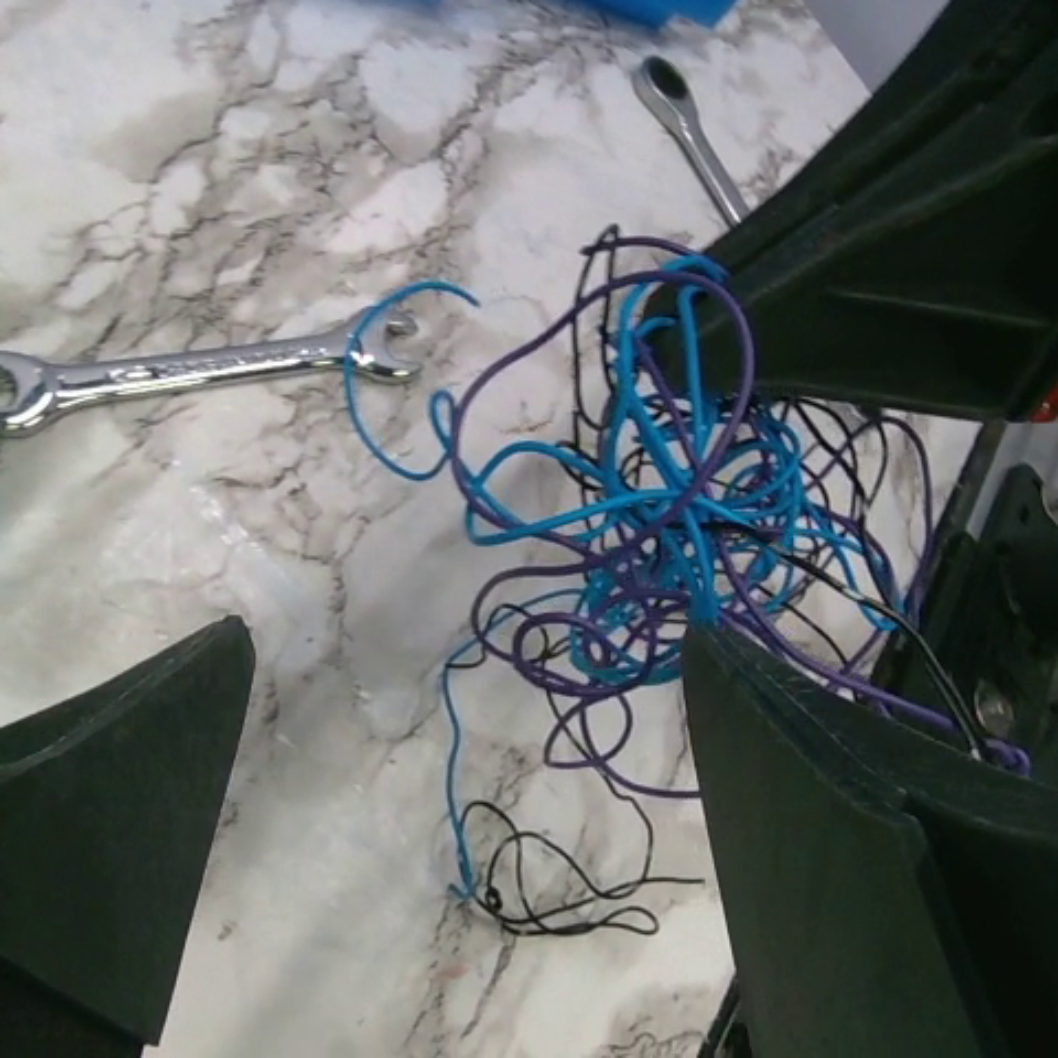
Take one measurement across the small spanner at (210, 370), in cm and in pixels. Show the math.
Actual size ≈ 12.0 cm
Opposite edges: (14, 392), (391, 350)
Size in the image = √((391 - 14)² + (392 - 350)²) = 379 px
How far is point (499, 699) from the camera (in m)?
0.291
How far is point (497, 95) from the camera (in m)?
0.396
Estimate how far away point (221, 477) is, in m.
0.266
